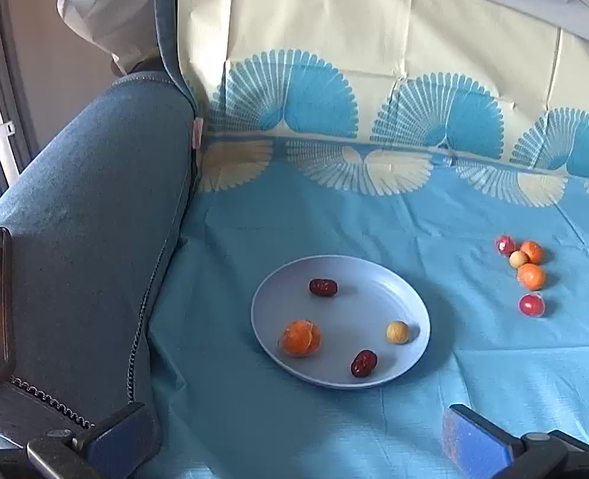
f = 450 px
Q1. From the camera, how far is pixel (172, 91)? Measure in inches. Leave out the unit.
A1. 28.8

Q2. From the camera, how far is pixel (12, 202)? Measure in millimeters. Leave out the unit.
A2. 394

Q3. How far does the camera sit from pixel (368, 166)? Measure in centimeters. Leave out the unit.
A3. 80.5

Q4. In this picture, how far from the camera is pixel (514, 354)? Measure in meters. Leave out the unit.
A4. 0.470

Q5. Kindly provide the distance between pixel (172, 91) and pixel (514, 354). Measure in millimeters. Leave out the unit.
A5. 671

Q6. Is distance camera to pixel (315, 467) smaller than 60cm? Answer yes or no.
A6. Yes

